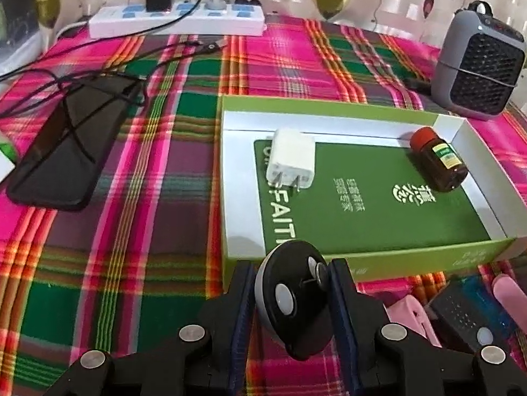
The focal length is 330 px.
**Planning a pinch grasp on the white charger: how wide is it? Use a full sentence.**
In reality, the white charger is 3.2 centimetres wide.

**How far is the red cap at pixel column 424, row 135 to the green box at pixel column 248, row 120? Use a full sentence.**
The 3D distance between the red cap at pixel column 424, row 135 and the green box at pixel column 248, row 120 comes to 15.1 centimetres.

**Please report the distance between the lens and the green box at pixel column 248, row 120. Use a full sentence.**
The green box at pixel column 248, row 120 appears at a camera distance of 26.6 centimetres.

